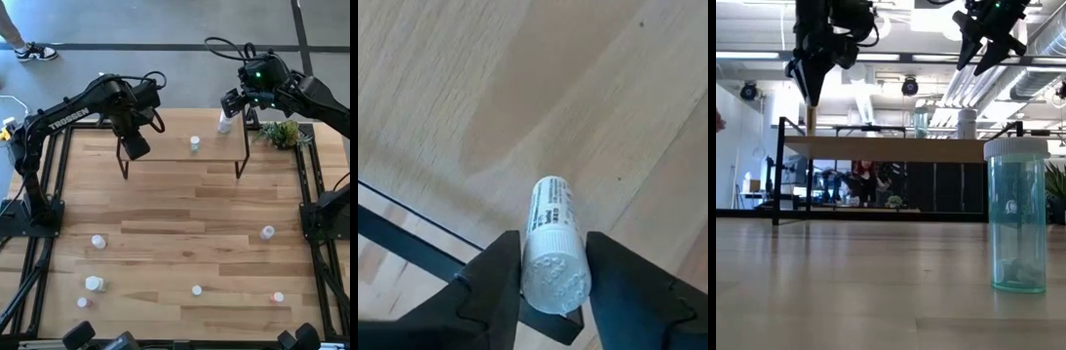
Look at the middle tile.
Q: Tell which is farther away: the point at column 649, row 288 or the shelf board at column 422, row 80.
A: shelf board at column 422, row 80
Q: In the actual world, the white medicine bottle at column 552, row 223 is how far from the point at column 505, row 346, in inches?
A: 1.6
Q: Say how far the shelf board at column 422, row 80 is from the point at column 465, row 225. [inches]
A: 2.7
Q: From where the camera is, is the point at column 410, row 73 the more distant one compared to the white medicine bottle at column 552, row 223?
A: yes
Q: Which is closer to where the photo was taken from, the point at column 372, row 346 or the point at column 505, row 346?
A: point at column 372, row 346
Q: What is the distance between the point at column 682, row 283 and the point at column 414, row 139, measured point to point, in inches?
A: 5.0
Q: So how far away from us is the point at column 465, row 225 in this picture, in inches?
A: 6.8
